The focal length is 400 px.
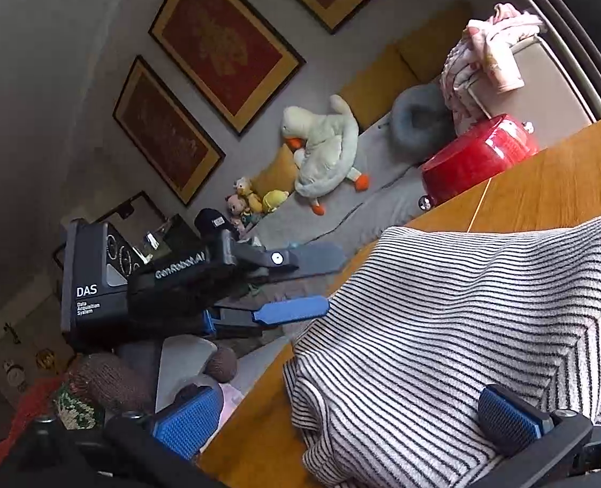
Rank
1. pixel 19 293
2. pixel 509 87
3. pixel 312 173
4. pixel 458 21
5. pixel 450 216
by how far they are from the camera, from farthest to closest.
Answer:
1. pixel 19 293
2. pixel 312 173
3. pixel 458 21
4. pixel 509 87
5. pixel 450 216

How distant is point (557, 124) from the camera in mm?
793

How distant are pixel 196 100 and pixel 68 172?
6.500ft

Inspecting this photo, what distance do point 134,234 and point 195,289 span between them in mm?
3275

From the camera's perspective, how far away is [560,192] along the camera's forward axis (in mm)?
304

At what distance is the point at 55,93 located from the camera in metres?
2.54

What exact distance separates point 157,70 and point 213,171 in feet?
2.91

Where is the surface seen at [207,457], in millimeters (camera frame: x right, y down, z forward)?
(-108, 230, 387)

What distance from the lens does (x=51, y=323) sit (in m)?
5.03

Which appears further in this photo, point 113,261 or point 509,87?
point 509,87

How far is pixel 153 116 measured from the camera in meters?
2.83

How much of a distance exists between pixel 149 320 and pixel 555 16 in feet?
3.92

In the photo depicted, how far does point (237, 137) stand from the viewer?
2.51 metres

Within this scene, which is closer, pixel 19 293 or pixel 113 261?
pixel 113 261

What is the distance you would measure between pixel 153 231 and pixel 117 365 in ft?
10.76

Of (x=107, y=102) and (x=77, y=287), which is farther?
(x=107, y=102)

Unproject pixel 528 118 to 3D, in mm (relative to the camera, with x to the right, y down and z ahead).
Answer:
(539, -325, 825)

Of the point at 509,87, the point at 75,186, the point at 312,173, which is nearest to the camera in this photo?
the point at 509,87

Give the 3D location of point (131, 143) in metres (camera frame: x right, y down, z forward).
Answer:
(-1.436, -0.881, 3.112)

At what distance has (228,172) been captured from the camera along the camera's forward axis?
106.49 inches

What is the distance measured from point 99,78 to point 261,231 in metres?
1.95

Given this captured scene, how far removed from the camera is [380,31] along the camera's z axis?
67.24 inches

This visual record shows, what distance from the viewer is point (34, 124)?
2617mm
